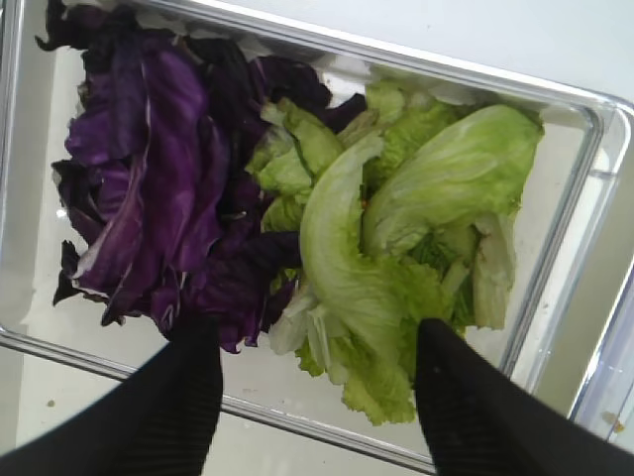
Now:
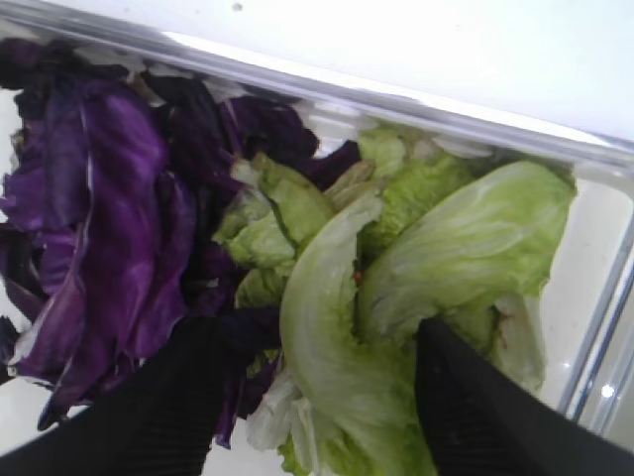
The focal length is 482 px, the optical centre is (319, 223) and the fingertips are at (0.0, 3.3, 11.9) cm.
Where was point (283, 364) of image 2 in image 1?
[300, 282]
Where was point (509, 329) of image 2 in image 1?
[487, 245]
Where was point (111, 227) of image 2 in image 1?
[163, 159]
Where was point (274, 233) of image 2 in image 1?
[295, 166]
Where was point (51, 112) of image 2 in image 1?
[116, 63]
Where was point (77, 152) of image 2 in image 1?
[137, 96]
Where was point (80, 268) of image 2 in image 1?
[140, 188]
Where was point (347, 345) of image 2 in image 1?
[354, 257]
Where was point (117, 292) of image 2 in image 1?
[166, 214]
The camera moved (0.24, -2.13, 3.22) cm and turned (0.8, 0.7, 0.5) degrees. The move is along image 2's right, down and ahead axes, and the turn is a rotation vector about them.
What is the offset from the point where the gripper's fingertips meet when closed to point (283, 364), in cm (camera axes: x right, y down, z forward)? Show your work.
In image 1: (300, 282)
Lens distortion: small
Without the rotation = (300, 282) rotated by (-0.8, -0.7, -0.5) degrees = (295, 289)
Parallax in y = 289 − 364 = -75 px
Pixels from centre = 289 − 223 = 66 px
Depth = (focal length × move down − pixels from centre × move ahead) ÷ parallax = (482 × (-2.13) − 66 × 3.22) ÷ (-75) = (-1026.66 − 212.52) ÷ (-75) = -1239.18 ÷ (-75) = 16.5 cm
Right of the camera = (x − centre x) × depth ÷ focal length = (283 − 319) × 16.5 ÷ 482 = -1.2 cm
Down from the camera = (y − centre y) × depth ÷ focal length = (364 − 223) × 16.5 ÷ 482 = 4.8 cm
From the fingertips = (right, down, depth) − fingertips = (-1.2, 4.8, 16.5) − (0.0, 3.3, 11.9) = (-1.2, 1.5, 4.6) cm
Would closing now pinch that exact spot? no
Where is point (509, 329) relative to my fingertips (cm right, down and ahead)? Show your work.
In image 1: (487, 245)
Lens distortion: small
Without the rotation = (487, 245) rotated by (-0.8, -0.7, -0.5) degrees = (481, 250)
Parallax in y = 250 − 329 = -79 px
Pixels from centre = 250 − 223 = 27 px
Depth = (focal length × move down − pixels from centre × move ahead) ÷ parallax = (482 × (-2.13) − 27 × 3.22) ÷ (-79) = (-1026.66 − 86.94) ÷ (-79) = -1113.6 ÷ (-79) = 14.1 cm
Right of the camera = (x − centre x) × depth ÷ focal length = (509 − 319) × 14.1 ÷ 482 = 5.6 cm
Down from the camera = (y − centre y) × depth ÷ focal length = (329 − 223) × 14.1 ÷ 482 = 3.1 cm
From the fingertips = (right, down, depth) − fingertips = (5.6, 3.1, 14.1) − (0.0, 3.3, 11.9) = (5.6, -0.2, 2.2) cm
Would closing now pinch that exact spot? no
